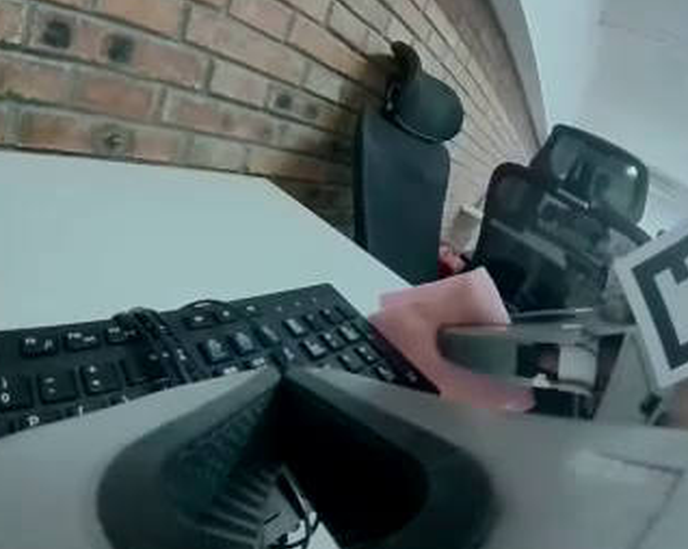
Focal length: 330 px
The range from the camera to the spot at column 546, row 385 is 0.18 metres.
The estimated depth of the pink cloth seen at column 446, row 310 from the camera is 0.24 metres.
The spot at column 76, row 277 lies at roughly 0.18 metres from the camera.
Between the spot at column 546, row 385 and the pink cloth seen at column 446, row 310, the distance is 0.08 metres.
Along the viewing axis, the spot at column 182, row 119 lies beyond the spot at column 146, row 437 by 0.33 metres.
